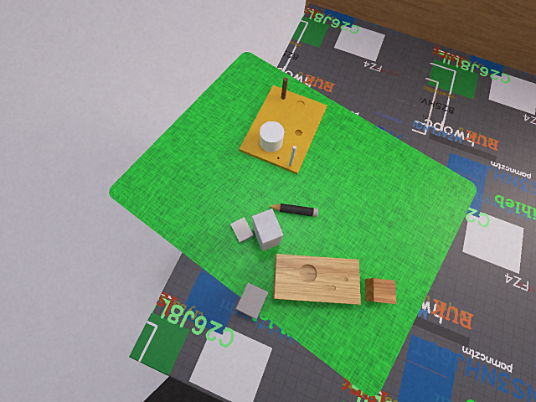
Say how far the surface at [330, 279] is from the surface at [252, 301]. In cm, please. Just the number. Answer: 13.0
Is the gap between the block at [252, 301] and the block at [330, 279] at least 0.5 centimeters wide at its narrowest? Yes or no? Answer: yes
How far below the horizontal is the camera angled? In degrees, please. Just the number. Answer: 72
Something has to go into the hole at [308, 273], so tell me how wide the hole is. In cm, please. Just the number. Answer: 2.9
